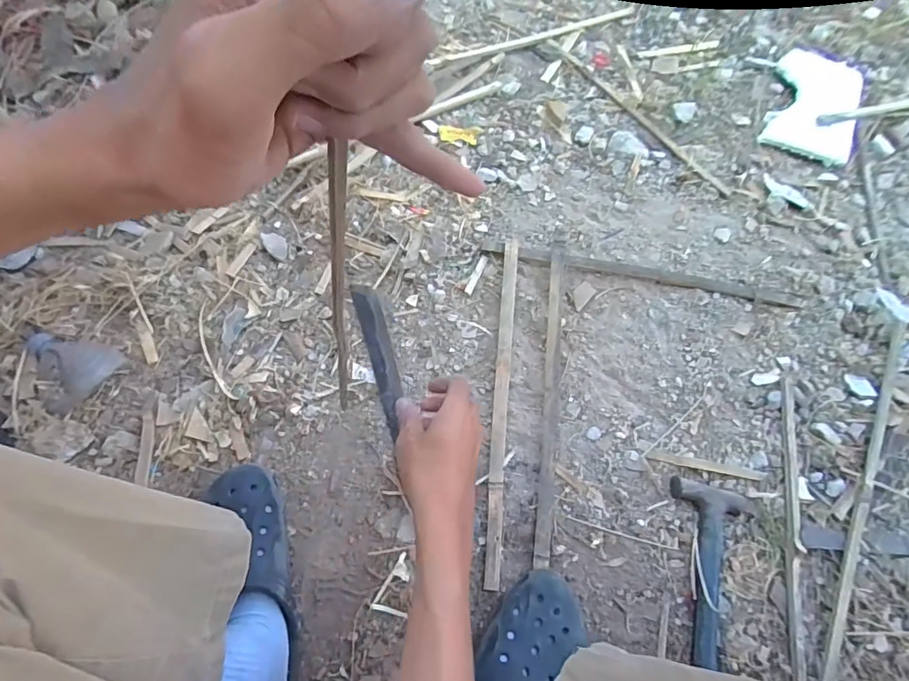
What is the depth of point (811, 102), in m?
0.917
